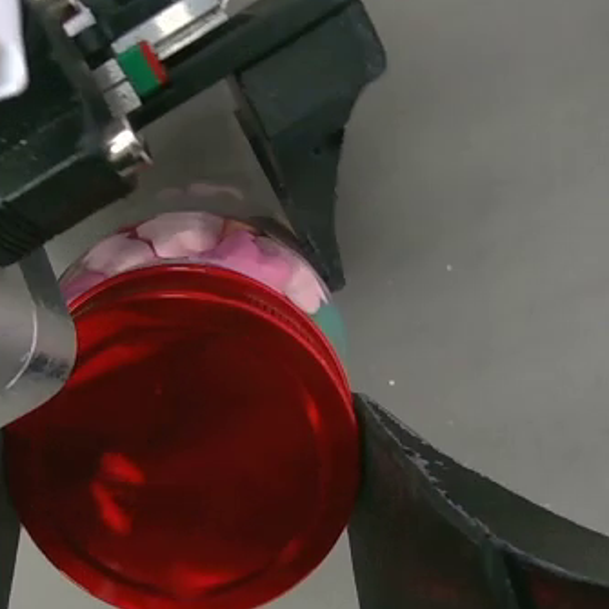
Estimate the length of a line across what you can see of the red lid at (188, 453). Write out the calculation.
Physical size ≈ 6.2 cm
Endpoints: (112, 602), (271, 292)
Size in pixels = sqrt((271 - 112)^2 + (602 - 292)^2) = 348 px
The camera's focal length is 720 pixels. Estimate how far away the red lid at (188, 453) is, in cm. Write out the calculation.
Distance from the camera = focal length * physical size / size in pixels = 720 * 6.2 / 348 = 12.8 cm
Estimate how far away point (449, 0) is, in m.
0.23
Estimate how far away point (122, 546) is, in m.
0.12
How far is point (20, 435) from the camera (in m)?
0.12
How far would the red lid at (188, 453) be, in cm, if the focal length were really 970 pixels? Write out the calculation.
Distance from the camera = focal length * physical size / size in pixels = 970 * 6.2 / 348 = 17.3 cm
